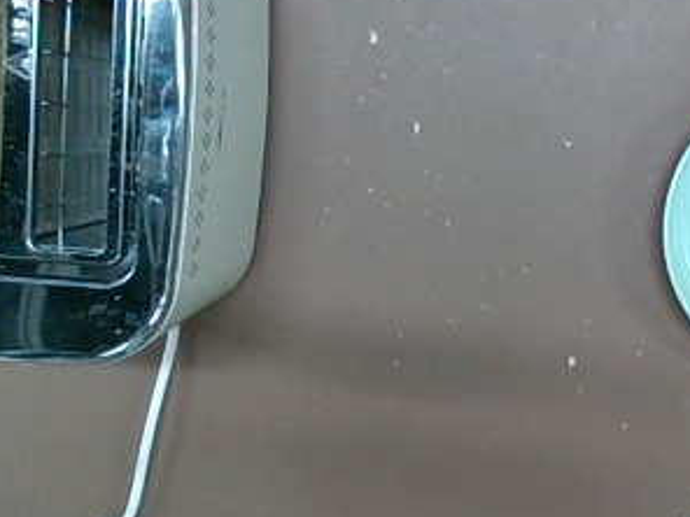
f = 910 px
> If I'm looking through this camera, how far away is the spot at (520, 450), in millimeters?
616 millimeters
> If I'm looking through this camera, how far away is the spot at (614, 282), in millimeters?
591 millimeters
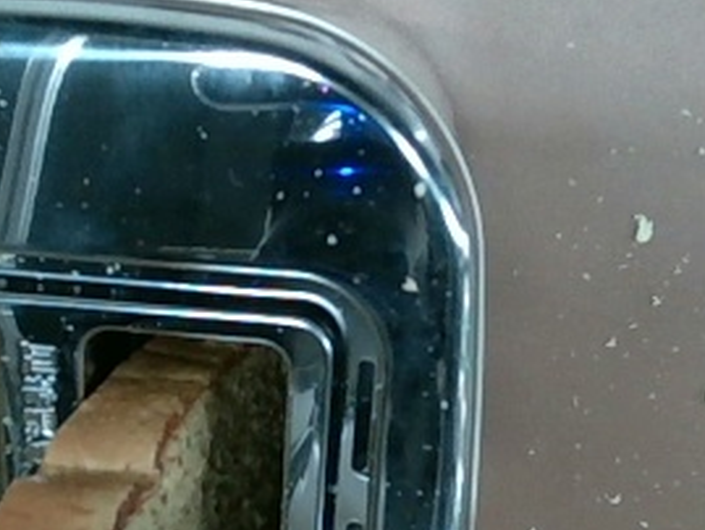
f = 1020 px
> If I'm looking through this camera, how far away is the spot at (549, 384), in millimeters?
364 millimeters
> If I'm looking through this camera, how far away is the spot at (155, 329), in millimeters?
173 millimeters
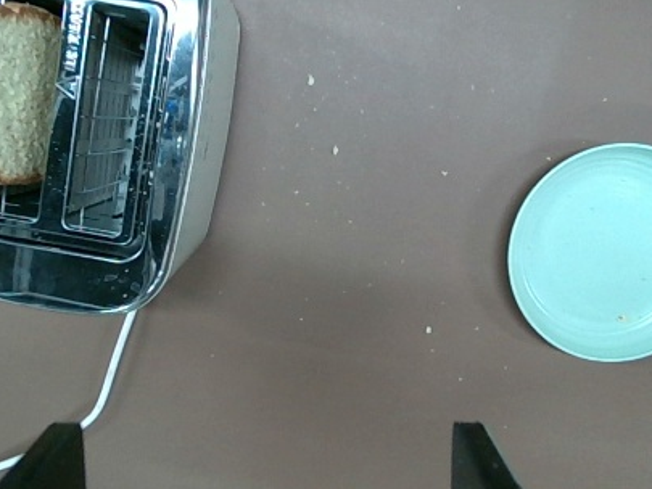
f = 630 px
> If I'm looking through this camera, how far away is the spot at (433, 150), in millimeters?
561 millimeters
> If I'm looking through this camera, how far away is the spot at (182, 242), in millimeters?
429 millimeters
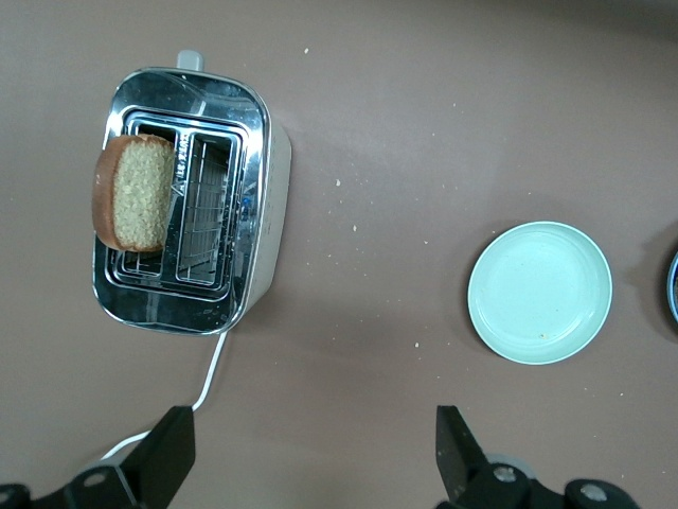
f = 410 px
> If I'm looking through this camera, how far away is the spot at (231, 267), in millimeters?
391 millimeters
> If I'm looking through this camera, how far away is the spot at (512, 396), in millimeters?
597 millimeters
